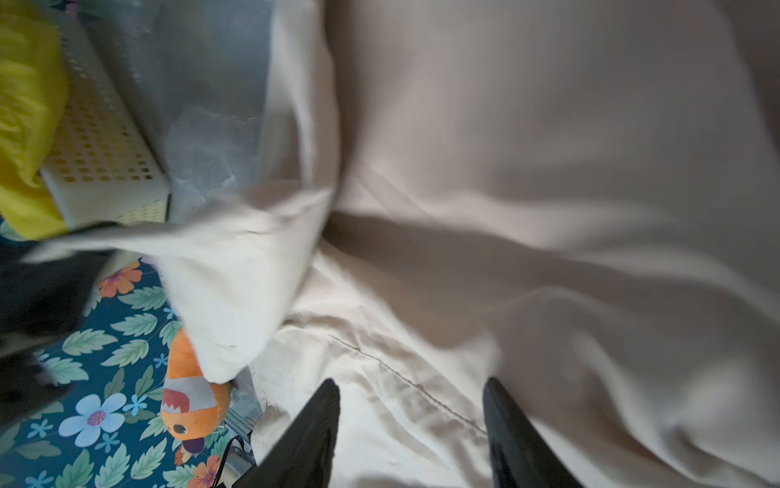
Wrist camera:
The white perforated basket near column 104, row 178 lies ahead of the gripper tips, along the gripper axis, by 0.26 m.
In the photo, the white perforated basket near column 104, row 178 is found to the left of the gripper.
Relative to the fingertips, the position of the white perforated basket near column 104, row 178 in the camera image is higher.
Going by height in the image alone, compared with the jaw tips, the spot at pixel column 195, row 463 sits lower.
